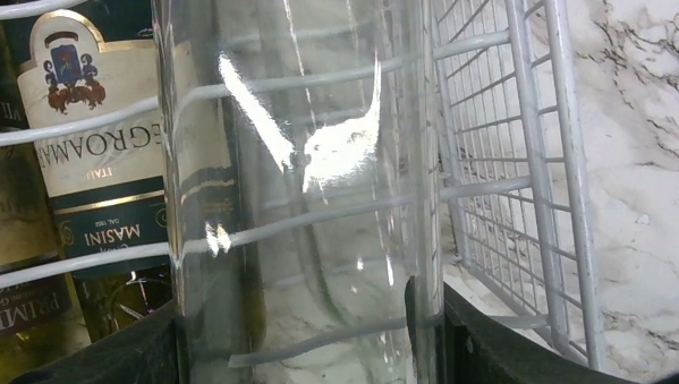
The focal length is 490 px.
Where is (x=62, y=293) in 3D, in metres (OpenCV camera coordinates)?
(-0.126, 0.047, 0.221)

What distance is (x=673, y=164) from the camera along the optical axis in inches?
10.28

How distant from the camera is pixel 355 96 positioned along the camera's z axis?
106 mm

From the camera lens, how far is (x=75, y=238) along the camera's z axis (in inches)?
7.22

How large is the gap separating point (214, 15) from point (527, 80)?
0.081 m

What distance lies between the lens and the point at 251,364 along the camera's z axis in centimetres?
10.2

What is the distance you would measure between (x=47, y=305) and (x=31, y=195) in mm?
48

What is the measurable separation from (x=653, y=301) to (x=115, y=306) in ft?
0.890

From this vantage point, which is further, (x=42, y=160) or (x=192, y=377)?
(x=42, y=160)

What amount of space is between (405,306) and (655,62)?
0.234 meters

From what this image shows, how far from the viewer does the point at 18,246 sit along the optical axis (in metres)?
0.203

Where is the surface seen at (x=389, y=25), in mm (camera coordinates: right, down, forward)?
(11, -36, 109)

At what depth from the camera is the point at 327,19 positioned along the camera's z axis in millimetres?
106

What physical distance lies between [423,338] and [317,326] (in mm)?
23

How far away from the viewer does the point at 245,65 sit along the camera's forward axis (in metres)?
0.104

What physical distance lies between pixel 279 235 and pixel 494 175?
18.4 cm

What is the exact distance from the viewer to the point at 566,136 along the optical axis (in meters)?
0.116

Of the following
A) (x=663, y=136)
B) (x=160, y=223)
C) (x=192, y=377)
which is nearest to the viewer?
(x=192, y=377)

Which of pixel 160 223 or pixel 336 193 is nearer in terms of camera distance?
pixel 336 193

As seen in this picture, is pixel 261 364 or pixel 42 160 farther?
pixel 42 160

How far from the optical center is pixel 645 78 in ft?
0.850

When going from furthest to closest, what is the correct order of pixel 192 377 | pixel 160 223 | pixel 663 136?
1. pixel 663 136
2. pixel 160 223
3. pixel 192 377

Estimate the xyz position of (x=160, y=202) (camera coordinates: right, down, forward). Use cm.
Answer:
(-6.6, 0.4, 18.1)
